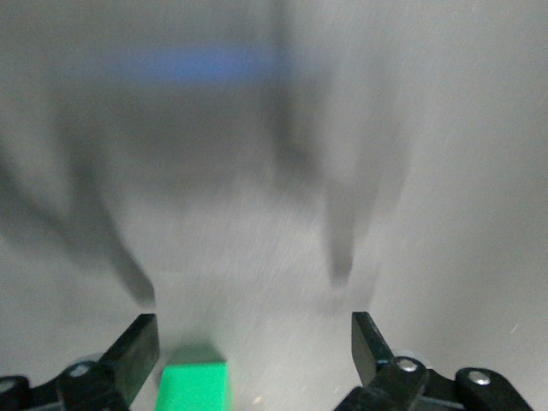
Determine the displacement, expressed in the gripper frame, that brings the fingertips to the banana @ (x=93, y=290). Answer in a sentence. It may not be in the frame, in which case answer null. null
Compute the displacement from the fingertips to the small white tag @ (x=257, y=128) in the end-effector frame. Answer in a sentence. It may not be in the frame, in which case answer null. null
